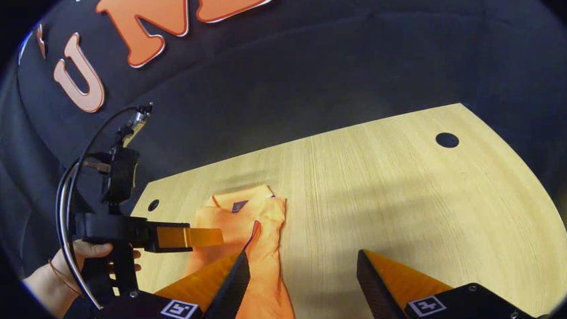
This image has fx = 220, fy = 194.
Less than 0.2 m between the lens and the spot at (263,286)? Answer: No
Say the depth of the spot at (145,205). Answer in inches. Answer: 23.5 in
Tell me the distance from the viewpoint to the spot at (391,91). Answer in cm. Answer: 41.8 cm
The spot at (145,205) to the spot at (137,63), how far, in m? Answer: 0.501 m
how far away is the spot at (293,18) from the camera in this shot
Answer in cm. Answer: 30.3 cm
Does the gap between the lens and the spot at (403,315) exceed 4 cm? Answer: Yes
